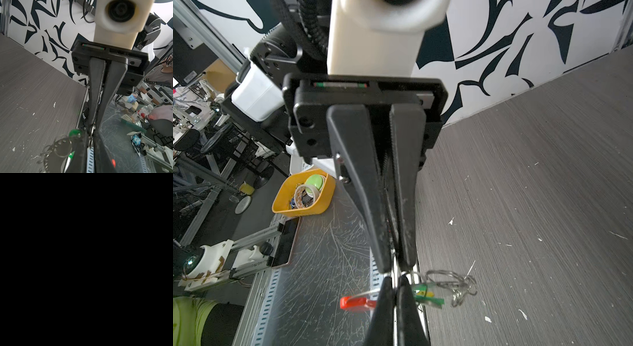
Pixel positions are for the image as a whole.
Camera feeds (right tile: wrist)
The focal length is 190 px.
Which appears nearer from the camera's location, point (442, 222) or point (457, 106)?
point (442, 222)

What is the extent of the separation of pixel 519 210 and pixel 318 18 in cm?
48.0

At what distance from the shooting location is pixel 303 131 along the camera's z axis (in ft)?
0.37

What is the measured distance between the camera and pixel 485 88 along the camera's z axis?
67.8cm

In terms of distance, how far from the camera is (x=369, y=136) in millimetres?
97

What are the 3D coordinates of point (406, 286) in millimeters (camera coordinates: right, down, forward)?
(1, 46, 83)

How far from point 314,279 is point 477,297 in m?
0.43

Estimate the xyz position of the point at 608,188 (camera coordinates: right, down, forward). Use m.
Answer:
(0.408, 0.029, 0.405)

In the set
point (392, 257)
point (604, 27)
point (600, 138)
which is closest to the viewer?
point (392, 257)

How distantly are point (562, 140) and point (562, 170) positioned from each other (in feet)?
0.29

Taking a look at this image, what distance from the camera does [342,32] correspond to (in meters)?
0.09

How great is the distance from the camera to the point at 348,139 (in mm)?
94

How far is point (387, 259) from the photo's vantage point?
0.286 ft

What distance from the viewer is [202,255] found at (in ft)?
2.22

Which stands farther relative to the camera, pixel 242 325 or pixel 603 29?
pixel 603 29

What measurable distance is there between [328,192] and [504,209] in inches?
21.60

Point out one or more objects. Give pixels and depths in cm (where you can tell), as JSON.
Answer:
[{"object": "red sleeve", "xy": [354, 302]}, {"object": "green key", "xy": [425, 296]}, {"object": "yellow bin", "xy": [303, 197], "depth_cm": 69.9}]

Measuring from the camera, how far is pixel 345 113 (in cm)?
9.6
